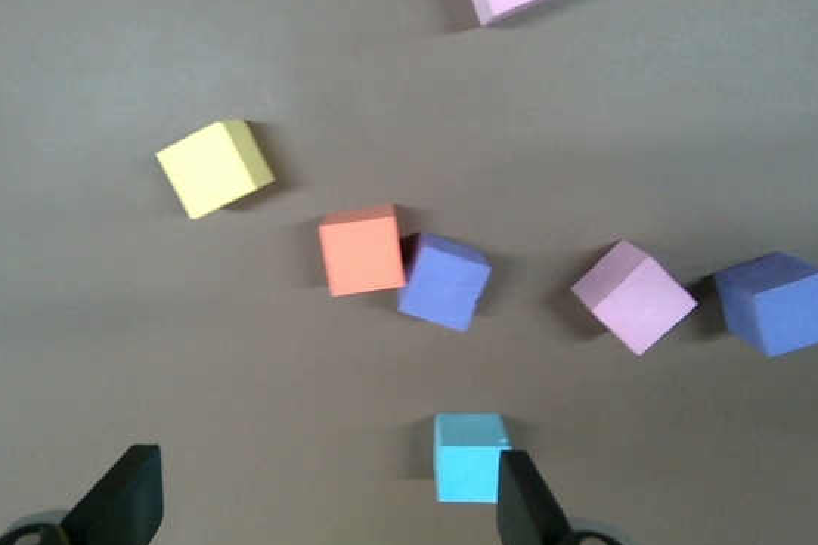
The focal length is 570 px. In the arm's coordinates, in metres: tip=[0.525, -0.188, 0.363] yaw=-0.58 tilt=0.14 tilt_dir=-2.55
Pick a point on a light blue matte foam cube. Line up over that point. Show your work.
Light blue matte foam cube: pixel (448, 272)
Going straight down, the gripper lands at: (375, 256)
Error right in the image ~ 0.060 m
Error up in the image ~ -0.015 m
Image right, in the arm's axes = (cos(yaw), sin(yaw)) = (cos(-0.58), sin(-0.58)) = (0.836, -0.548)
Image up, in the arm's axes = (-sin(yaw), cos(yaw)) = (0.548, 0.836)
Move = error right * image right + error up * image up = 0.060 * (0.836, -0.548) + (-0.015) * (0.548, 0.836) = (0.042, -0.045) m
New position = tip + move = (0.525, -0.188) + (0.042, -0.045) = (0.567, -0.233) m
Distance to move = sqrt(0.042**2 + (-0.045)**2) = 0.062 m
Lined up before the move (within 0.02 m)? 0.062 >= 0.02, so no
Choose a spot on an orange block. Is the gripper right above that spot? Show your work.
Orange block: pixel (359, 241)
Going straight down, the gripper lands at: (375, 256)
Error right in the image ~ -0.012 m
Error up in the image ~ 0.013 m
Image right, in the arm's axes = (cos(yaw), sin(yaw)) = (cos(-0.58), sin(-0.58)) = (0.836, -0.548)
Image up, in the arm's axes = (-sin(yaw), cos(yaw)) = (0.548, 0.836)
Move = error right * image right + error up * image up = -0.012 * (0.836, -0.548) + 0.013 * (0.548, 0.836) = (-0.003, 0.017) m
New position = tip + move = (0.525, -0.188) + (-0.003, 0.017) = (0.522, -0.171) m
Distance to move = sqrt((-0.003)**2 + 0.017**2) = 0.017 m
Lined up (within 0.02 m)? 0.017 < 0.02, so yes
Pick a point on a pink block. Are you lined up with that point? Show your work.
Pink block: pixel (629, 293)
Going straight down, the gripper lands at: (375, 256)
Error right in the image ~ 0.206 m
Error up in the image ~ -0.031 m
Image right, in the arm's axes = (cos(yaw), sin(yaw)) = (cos(-0.58), sin(-0.58)) = (0.836, -0.548)
Image up, in the arm's axes = (-sin(yaw), cos(yaw)) = (0.548, 0.836)
Move = error right * image right + error up * image up = 0.206 * (0.836, -0.548) + (-0.031) * (0.548, 0.836) = (0.155, -0.139) m
New position = tip + move = (0.525, -0.188) + (0.155, -0.139) = (0.680, -0.327) m
Distance to move = sqrt(0.155**2 + (-0.139)**2) = 0.208 m
Lined up (within 0.02 m)? 0.208 >= 0.02, so no
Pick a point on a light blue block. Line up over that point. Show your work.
Light blue block: pixel (471, 440)
Going straight down, the gripper lands at: (375, 256)
Error right in the image ~ 0.085 m
Error up in the image ~ -0.176 m
Image right, in the arm's axes = (cos(yaw), sin(yaw)) = (cos(-0.58), sin(-0.58)) = (0.836, -0.548)
Image up, in the arm's axes = (-sin(yaw), cos(yaw)) = (0.548, 0.836)
Move = error right * image right + error up * image up = 0.085 * (0.836, -0.548) + (-0.176) * (0.548, 0.836) = (-0.025, -0.194) m
New position = tip + move = (0.525, -0.188) + (-0.025, -0.194) = (0.500, -0.382) m
Distance to move = sqrt((-0.025)**2 + (-0.194)**2) = 0.196 m
Lined up before the move (within 0.02 m)? 0.196 >= 0.02, so no
